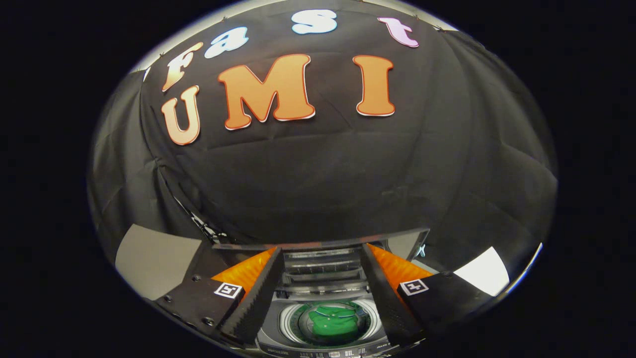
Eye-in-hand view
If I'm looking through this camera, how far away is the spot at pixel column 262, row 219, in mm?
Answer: 861 millimetres
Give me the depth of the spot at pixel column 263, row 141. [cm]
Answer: 63.0 centimetres
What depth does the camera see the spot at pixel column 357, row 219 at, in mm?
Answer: 902 millimetres
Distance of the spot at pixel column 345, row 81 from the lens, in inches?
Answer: 21.0 inches
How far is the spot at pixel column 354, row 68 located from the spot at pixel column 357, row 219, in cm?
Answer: 89.7 centimetres
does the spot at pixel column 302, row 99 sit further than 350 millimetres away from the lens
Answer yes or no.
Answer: yes
